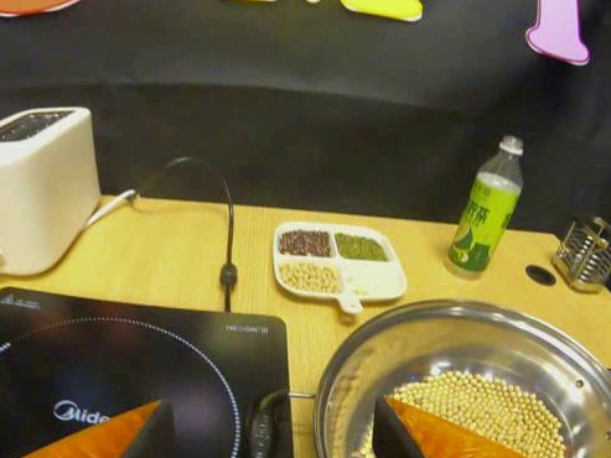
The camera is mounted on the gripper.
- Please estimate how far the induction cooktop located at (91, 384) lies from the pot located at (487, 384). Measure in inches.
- 12.0 inches
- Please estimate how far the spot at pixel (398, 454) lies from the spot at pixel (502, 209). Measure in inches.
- 15.0 inches
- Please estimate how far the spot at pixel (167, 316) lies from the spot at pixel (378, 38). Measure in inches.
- 21.3 inches
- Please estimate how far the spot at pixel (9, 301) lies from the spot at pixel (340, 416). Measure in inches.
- 11.2 inches
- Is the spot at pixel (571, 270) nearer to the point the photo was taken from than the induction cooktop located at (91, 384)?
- no
